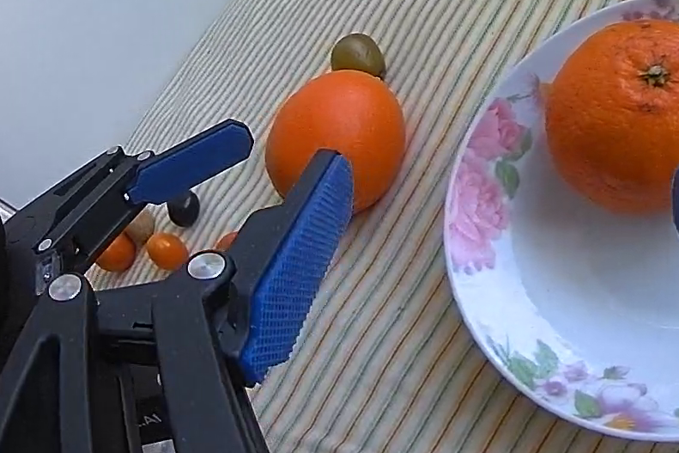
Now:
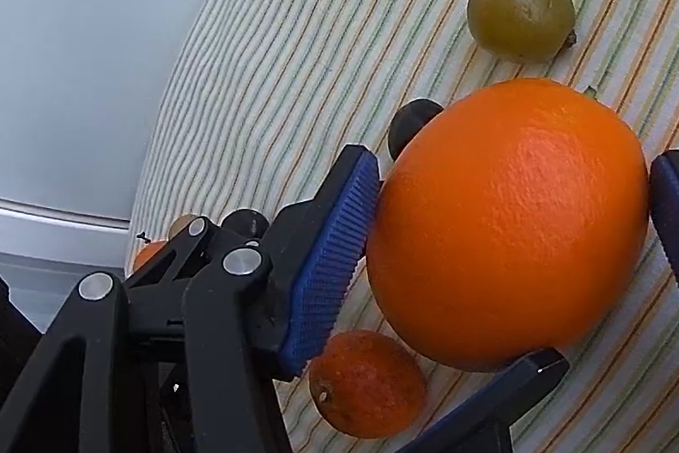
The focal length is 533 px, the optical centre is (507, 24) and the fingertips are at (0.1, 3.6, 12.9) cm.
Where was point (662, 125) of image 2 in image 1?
[422, 109]
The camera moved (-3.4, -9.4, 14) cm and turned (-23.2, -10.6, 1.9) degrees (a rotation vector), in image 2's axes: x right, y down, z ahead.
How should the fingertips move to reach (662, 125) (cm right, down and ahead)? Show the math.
In image 1: (422, 109)
Lens distortion: small
With the camera's turn undone = (422, 109) rotated by (23.2, 10.6, -1.9) degrees = (521, -109)
Shift in y = -109 − 125 = -234 px
Pixels from centre = -109 − 24 = -133 px
Depth = (focal length × move down − pixels from centre × move ahead) / shift = (533 × (-9.4) − (-133) × 14) / (-234) = (-5010.2 − (-1862)) / (-234) = -3148.2 / (-234) = 13.5 cm
Right of the camera ≈ 4.1 cm
Down from the camera ≈ 2.6 cm
From the fingertips = (right, down, depth) − fingertips = (4.1, 2.6, 13.5) − (0.1, 3.6, 12.9) = (4.0, -1.0, 0.6) cm
Would the fingertips close on that exact spot? maybe
